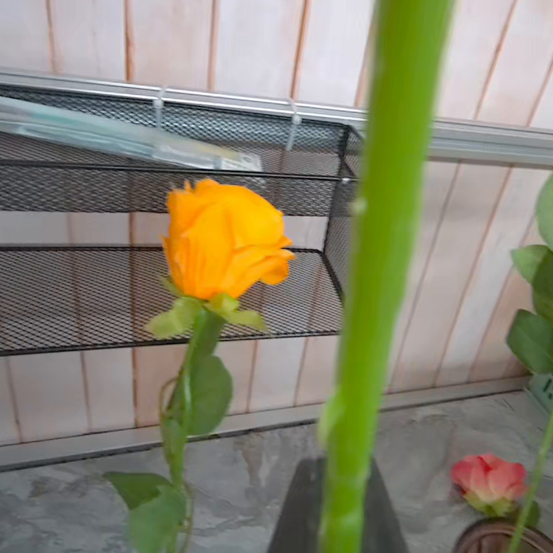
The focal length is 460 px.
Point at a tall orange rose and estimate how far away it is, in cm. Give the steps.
Location: (226, 239)
Opposite edges: (164, 250), (283, 226)
Size in pixels = sqrt((283 - 164)^2 + (250 - 226)^2) = 121 px
Physical size: about 5.9 cm
Depth = focal length * physical size / size in pixels = 460 * 5.9 / 121 = 22.4 cm
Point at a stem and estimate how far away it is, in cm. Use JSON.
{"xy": [385, 259], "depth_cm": 5.7}
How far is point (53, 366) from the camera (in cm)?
48.6
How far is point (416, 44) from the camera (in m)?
0.05
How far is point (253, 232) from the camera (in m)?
0.23
